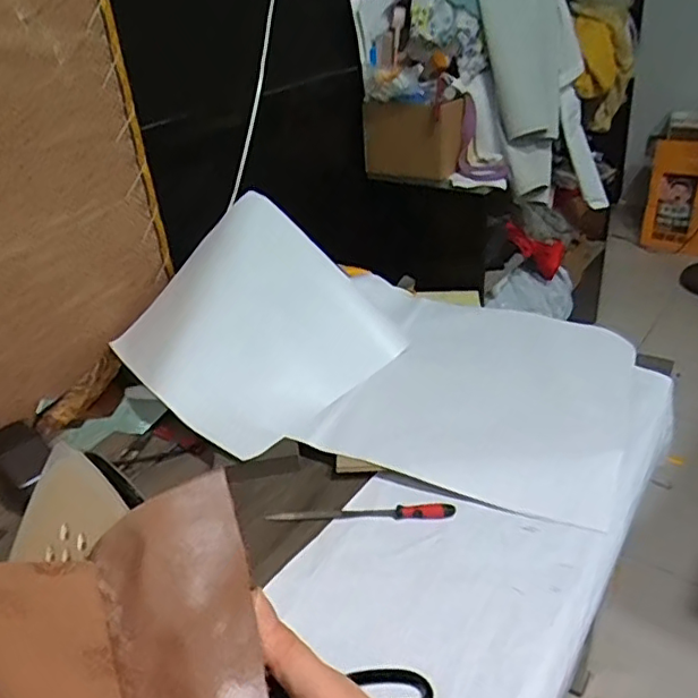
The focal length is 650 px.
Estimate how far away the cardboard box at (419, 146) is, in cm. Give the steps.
Edges: (363, 139), (461, 139)
Real size ≈ 21.6 cm
Size in pixels = 461 − 363 = 98 px
Depth = focal length × real size ÷ size in pixels = 650 × 21.6 ÷ 98 = 143.3 cm
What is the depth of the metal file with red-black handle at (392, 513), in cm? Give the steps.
Edges: (268, 515), (455, 511)
Real size ≈ 19.5 cm
Size in pixels = √((455 − 268)² + (515 − 511)²) = 187 px
Depth = focal length × real size ÷ size in pixels = 650 × 19.5 ÷ 187 = 67.8 cm
